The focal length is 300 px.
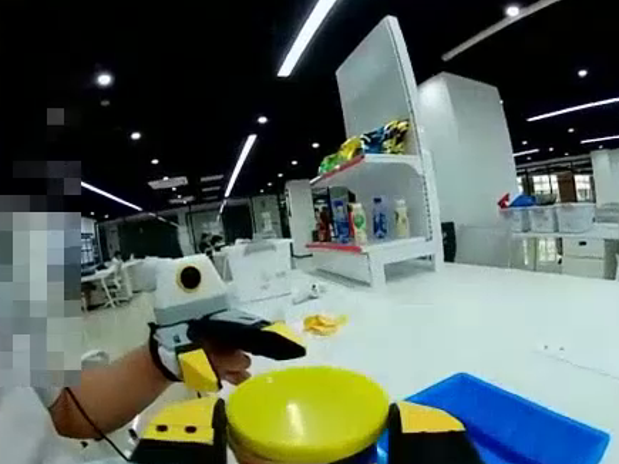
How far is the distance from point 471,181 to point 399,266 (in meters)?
1.761

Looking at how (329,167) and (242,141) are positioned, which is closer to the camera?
(329,167)

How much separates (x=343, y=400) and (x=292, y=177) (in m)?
6.283

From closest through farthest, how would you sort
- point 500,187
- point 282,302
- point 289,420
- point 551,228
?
point 289,420 < point 282,302 < point 551,228 < point 500,187

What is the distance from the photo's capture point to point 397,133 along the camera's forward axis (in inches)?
50.69

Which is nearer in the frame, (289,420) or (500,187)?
(289,420)

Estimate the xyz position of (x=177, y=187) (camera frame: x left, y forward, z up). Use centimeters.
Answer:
(270.5, 570.5, 96.0)

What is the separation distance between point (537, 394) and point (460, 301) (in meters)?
0.522

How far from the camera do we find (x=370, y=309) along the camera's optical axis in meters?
0.884

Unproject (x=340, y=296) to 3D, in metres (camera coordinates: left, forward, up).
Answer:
(-0.116, 1.084, -0.238)

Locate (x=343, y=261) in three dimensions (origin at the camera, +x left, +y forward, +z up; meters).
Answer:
(-0.160, 1.393, -0.136)

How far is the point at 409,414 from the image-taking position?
82mm

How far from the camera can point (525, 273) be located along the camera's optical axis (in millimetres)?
938

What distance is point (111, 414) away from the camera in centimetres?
27.2

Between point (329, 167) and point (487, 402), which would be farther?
point (329, 167)

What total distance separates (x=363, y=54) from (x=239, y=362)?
175.1 cm

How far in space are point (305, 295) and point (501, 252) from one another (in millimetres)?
2211

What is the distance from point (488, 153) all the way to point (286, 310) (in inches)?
116.07

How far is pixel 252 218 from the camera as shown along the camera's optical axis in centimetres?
612.4

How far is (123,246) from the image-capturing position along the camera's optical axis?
5.337m

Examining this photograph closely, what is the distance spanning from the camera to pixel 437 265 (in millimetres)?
1274

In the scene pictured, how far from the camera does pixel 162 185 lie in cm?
547.9

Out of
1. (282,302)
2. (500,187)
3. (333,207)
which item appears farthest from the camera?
(500,187)
